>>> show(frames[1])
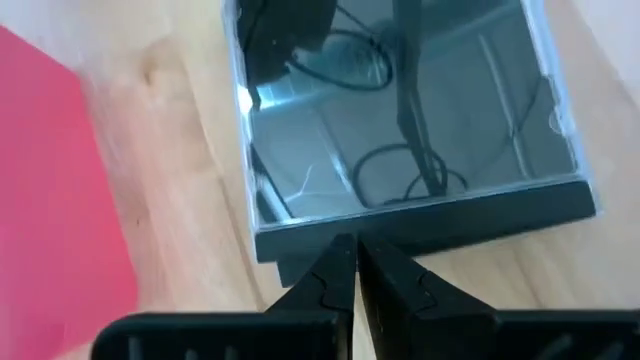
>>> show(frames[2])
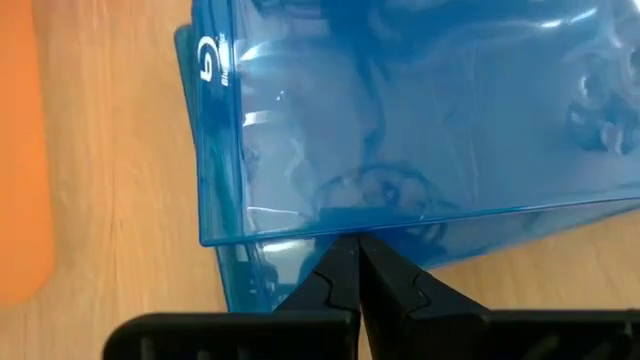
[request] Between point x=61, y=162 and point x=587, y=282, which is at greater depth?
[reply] Point x=61, y=162
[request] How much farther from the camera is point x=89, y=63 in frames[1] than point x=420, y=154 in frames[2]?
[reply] 68 millimetres
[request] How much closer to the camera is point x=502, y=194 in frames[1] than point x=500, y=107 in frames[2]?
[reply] 26 millimetres
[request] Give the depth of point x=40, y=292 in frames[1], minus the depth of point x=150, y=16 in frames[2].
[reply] -43 millimetres
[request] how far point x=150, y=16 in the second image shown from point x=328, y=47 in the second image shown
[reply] 105 millimetres
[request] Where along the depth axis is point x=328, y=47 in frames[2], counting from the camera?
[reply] 138 millimetres
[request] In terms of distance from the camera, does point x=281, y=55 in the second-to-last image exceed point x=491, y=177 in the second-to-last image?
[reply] Yes
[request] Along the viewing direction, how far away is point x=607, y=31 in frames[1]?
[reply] 131 millimetres
